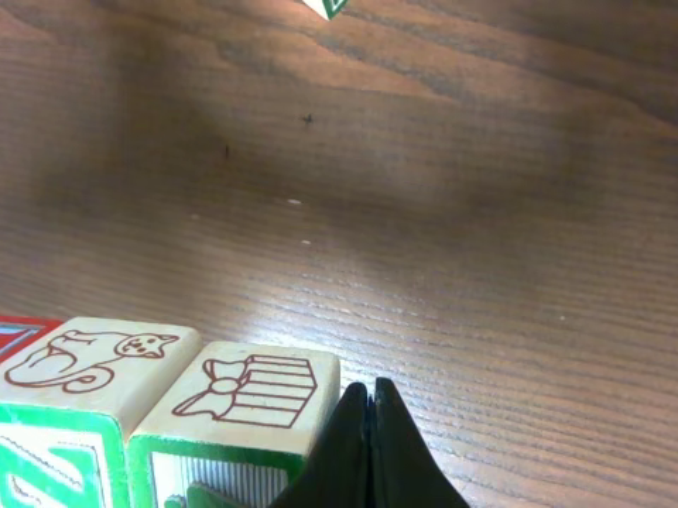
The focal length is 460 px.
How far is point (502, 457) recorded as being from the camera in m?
0.175

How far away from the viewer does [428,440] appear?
0.180m

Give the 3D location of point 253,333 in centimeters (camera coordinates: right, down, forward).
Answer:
(-3.6, 3.3, 19.4)

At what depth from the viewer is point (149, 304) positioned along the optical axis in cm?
20.2

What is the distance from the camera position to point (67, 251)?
209mm

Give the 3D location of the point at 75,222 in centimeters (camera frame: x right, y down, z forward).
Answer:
(-11.8, -1.4, 20.9)

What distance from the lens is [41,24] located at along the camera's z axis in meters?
0.216

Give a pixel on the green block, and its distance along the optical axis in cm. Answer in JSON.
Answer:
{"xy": [242, 402], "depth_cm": 8.7}

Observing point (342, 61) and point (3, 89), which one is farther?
point (3, 89)

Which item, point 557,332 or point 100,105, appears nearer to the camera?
point 557,332

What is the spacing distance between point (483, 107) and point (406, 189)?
0.149ft

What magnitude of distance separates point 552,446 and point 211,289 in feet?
0.495

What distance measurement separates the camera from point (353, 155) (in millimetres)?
190

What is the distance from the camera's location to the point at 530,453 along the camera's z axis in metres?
0.174

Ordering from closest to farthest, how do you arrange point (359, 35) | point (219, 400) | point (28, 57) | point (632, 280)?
1. point (219, 400)
2. point (632, 280)
3. point (359, 35)
4. point (28, 57)

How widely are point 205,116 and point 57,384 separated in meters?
0.142

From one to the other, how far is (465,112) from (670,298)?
0.107 m

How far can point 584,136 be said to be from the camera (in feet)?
0.577
